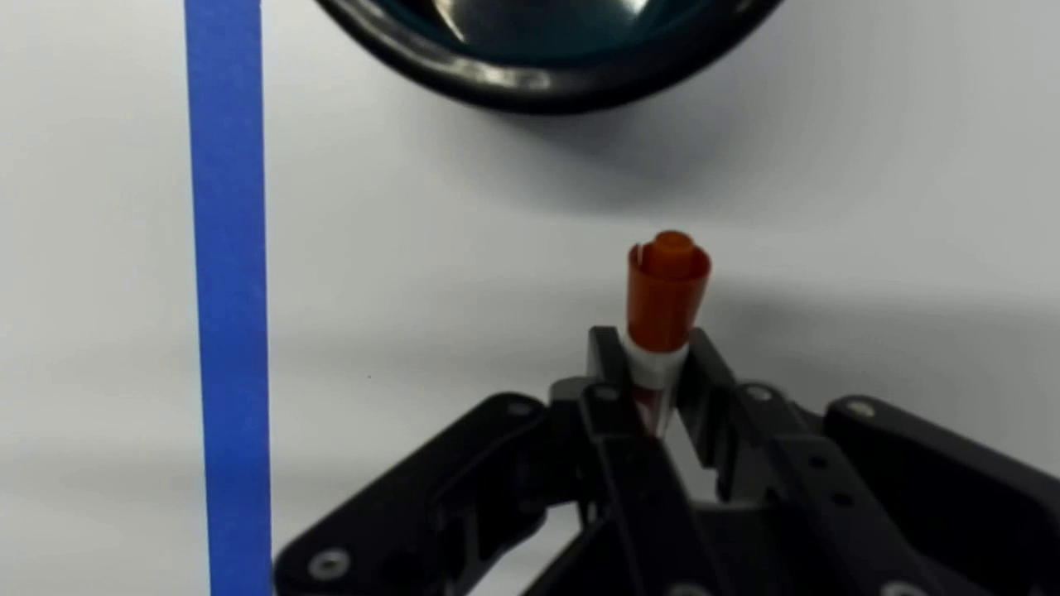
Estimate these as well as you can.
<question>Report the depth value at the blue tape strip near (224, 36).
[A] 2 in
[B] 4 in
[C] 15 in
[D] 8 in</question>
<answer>D</answer>
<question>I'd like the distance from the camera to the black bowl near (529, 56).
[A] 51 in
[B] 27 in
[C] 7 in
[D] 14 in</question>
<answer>C</answer>
